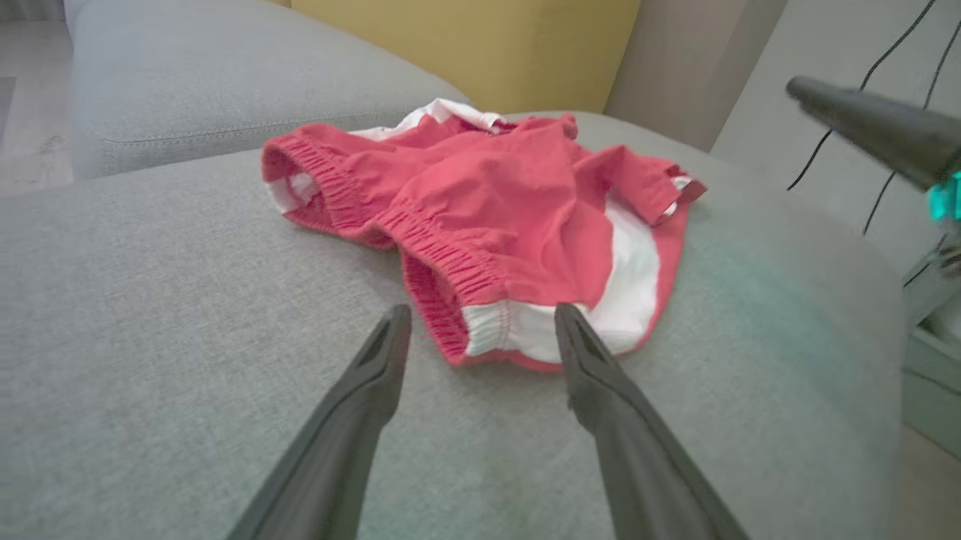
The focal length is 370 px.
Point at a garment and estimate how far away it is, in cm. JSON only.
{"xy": [531, 223], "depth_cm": 19.0}
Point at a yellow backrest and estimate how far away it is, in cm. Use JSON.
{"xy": [528, 53], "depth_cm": 63.0}
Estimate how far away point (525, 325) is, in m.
0.138
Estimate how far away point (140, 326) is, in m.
0.146
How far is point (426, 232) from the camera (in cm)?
15.4
